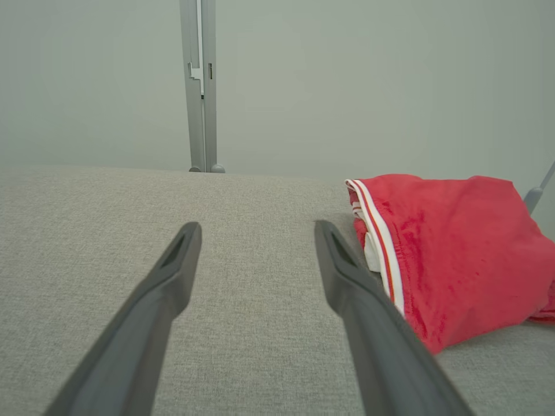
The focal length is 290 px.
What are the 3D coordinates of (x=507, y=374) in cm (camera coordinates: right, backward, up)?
(17.2, -22.2, -12.4)

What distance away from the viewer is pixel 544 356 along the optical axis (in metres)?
0.241

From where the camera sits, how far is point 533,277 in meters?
0.249

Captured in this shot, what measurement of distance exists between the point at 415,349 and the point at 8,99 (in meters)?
0.881

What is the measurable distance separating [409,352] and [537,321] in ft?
0.977

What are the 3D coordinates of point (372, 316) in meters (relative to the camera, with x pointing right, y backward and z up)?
(0.024, -0.074, -0.027)

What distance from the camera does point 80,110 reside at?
61.4 cm

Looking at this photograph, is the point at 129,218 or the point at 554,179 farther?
the point at 554,179

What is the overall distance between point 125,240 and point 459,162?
0.834 m

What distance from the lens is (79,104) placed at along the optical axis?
60.7 cm

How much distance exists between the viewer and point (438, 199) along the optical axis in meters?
0.287

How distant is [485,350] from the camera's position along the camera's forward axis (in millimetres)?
236

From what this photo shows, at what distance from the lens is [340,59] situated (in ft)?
2.051

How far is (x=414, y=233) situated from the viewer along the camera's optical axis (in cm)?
27.0

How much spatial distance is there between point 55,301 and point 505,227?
1.289ft

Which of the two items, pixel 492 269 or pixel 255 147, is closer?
pixel 492 269

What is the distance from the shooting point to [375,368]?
6.4cm

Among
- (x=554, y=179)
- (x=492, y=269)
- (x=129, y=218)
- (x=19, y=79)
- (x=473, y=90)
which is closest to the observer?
(x=492, y=269)

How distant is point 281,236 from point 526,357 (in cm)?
22.6

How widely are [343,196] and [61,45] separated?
0.654 m

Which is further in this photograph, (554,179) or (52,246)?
(554,179)

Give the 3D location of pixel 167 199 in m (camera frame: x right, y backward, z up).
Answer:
(-0.140, -0.349, 0.011)

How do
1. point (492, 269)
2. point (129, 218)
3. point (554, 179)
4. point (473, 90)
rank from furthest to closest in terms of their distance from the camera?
1. point (554, 179)
2. point (473, 90)
3. point (129, 218)
4. point (492, 269)
